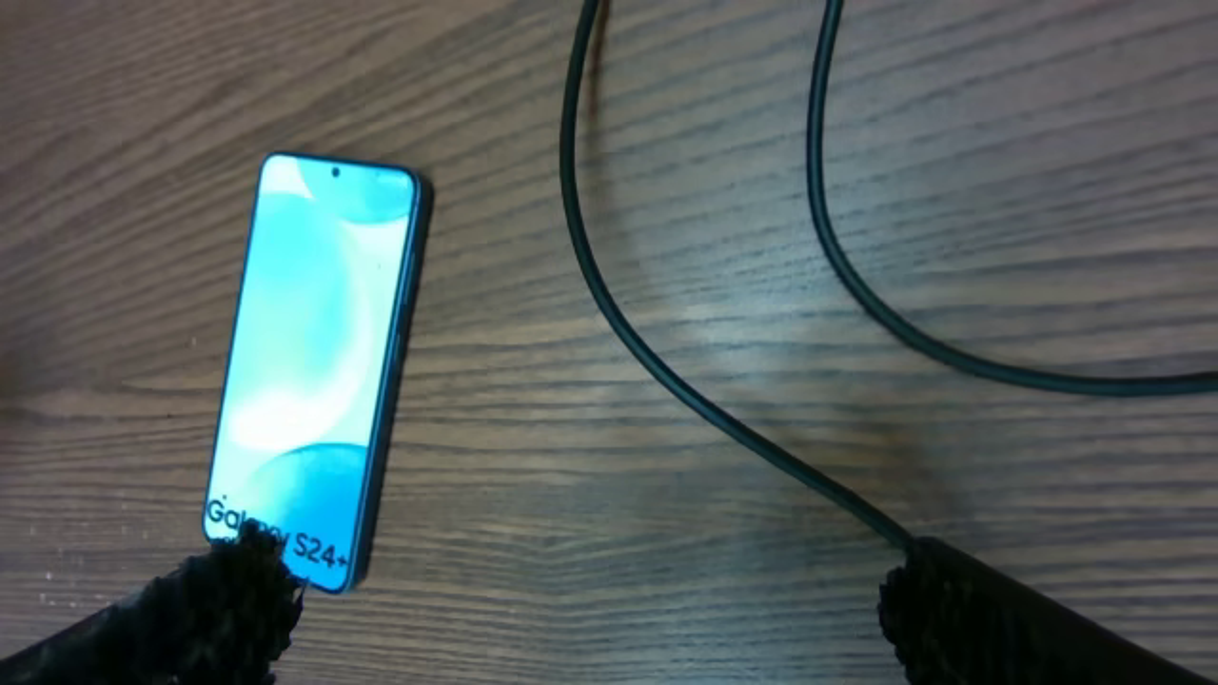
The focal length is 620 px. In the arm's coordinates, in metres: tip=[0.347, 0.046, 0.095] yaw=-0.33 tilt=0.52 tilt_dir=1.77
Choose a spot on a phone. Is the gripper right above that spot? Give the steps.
Phone: at (339, 208)
Where the gripper would land: (696, 455)
Error right in the picture ~ -0.130 m
Error up in the picture ~ 0.083 m
Picture right, in the arm's axes = (cos(yaw), sin(yaw)) = (cos(-0.33), sin(-0.33)) = (0.946, -0.324)
Picture up, in the arm's axes = (-sin(yaw), cos(yaw)) = (0.324, 0.946)
Move = error right * picture right + error up * picture up = -0.130 * (0.946, -0.324) + 0.083 * (0.324, 0.946) = (-0.096, 0.121) m
Target = tip + move = (0.347, 0.046) + (-0.096, 0.121) = (0.251, 0.167) m
Length of the move = sqrt((-0.096)**2 + 0.121**2) = 0.154 m
Lined up (within 0.02 m)? 0.154 >= 0.02, so no
